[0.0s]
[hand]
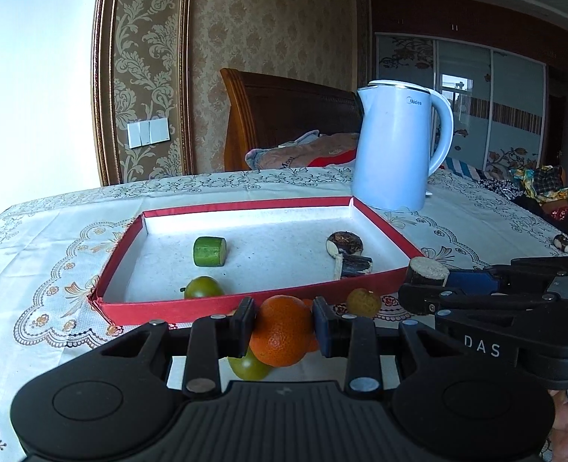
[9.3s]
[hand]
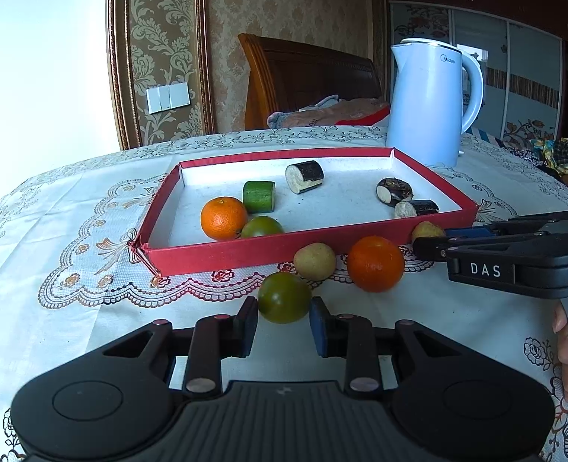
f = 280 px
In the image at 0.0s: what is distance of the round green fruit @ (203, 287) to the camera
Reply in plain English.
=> Roughly 22.6 cm from the viewpoint.
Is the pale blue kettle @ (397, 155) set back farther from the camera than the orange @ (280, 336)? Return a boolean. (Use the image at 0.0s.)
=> True
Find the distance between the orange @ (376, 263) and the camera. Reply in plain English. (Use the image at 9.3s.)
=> 18.5 cm.
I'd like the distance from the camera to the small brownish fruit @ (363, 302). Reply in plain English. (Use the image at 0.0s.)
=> It's roughly 22.9 cm from the lens.
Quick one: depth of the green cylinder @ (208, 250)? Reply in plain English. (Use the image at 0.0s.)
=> Estimated at 28.9 cm.
